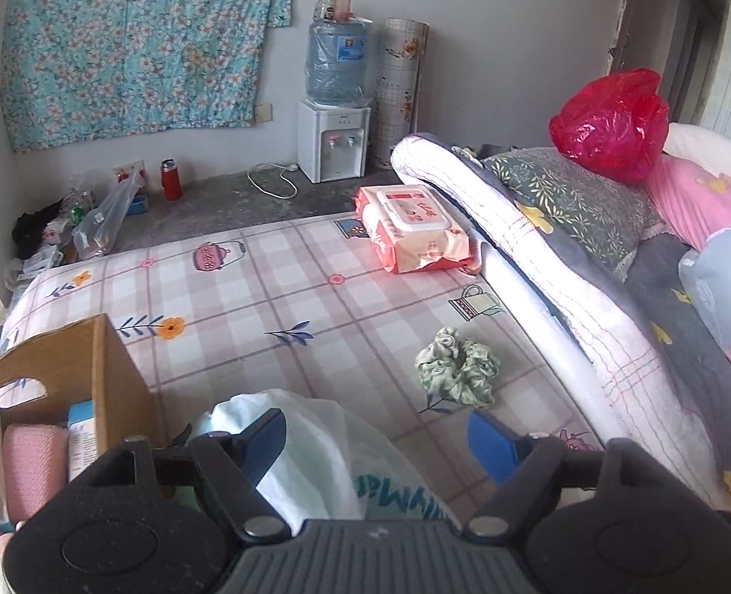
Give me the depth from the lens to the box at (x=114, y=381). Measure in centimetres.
23.8 cm.
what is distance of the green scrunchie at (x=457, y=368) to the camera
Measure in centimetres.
36.3 cm.
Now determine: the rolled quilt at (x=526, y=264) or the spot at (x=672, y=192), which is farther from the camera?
The spot at (x=672, y=192).
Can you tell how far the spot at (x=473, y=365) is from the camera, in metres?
0.357 m.
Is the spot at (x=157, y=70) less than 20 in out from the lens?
No.
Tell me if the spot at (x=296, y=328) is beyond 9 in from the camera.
Yes.
